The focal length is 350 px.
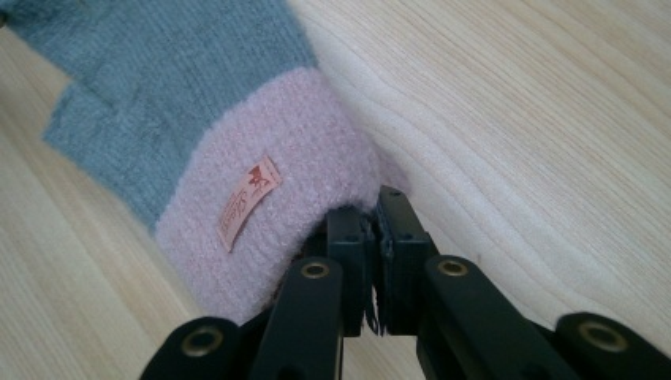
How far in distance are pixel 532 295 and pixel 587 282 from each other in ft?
0.086

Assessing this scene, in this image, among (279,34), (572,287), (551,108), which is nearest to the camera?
(279,34)

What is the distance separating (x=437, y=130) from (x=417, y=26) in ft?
0.207

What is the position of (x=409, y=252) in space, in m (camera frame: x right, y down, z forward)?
(0.015, 0.013, 0.071)

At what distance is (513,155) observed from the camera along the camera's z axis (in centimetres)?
17.1

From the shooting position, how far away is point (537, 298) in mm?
155

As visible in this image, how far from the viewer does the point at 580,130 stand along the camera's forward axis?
0.565 feet

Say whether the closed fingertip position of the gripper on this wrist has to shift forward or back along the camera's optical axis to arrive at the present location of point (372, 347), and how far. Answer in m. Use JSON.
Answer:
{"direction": "forward", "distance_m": 0.041}

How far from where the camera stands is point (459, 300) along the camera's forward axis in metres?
0.061

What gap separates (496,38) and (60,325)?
0.870 feet

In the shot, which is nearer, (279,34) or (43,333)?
(279,34)

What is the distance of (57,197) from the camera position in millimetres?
179

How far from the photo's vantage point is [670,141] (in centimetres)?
16.8

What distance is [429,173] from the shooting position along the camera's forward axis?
171 millimetres

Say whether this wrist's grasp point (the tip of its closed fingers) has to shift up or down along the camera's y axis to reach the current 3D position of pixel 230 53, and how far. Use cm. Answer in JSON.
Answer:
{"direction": "up", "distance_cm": 5.5}

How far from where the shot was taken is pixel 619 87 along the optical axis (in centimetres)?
17.6

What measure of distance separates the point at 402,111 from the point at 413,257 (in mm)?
122

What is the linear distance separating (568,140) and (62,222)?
261 millimetres

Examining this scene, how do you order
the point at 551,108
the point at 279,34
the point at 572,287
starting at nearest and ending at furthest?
the point at 279,34
the point at 572,287
the point at 551,108

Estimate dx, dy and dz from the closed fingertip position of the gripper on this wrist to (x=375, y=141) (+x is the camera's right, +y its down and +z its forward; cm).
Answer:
(1.2, -3.1, 6.4)

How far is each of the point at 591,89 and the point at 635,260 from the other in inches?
3.42

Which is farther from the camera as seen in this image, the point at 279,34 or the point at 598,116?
the point at 598,116

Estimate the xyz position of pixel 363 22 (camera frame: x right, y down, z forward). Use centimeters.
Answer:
(1.6, -9.4, 19.3)

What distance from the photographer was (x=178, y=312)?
0.161 metres

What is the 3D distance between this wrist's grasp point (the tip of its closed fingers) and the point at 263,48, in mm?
66

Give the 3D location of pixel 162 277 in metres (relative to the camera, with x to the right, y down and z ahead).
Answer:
(-0.084, 0.043, 0.166)

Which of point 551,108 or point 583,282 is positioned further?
point 551,108
